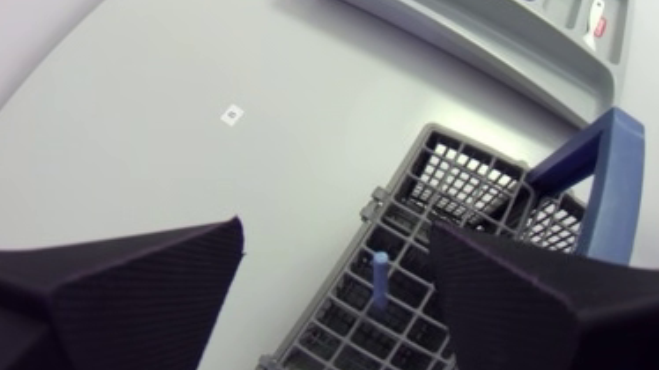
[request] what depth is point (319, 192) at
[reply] 327 millimetres.
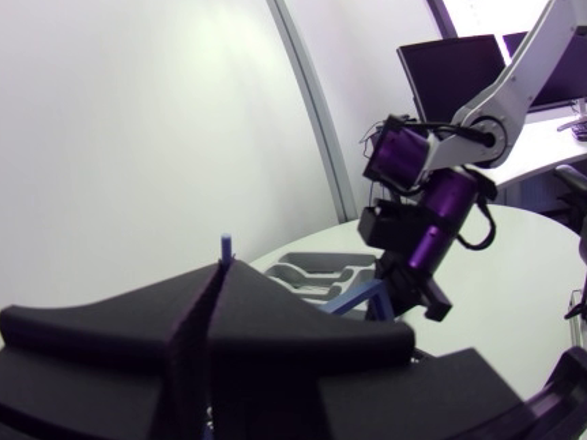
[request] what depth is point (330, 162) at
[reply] 1029 millimetres.
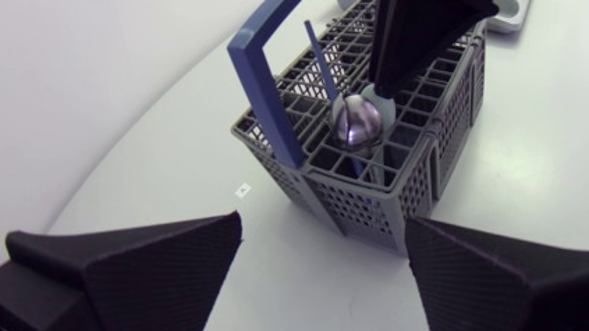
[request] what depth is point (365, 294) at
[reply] 251 millimetres.
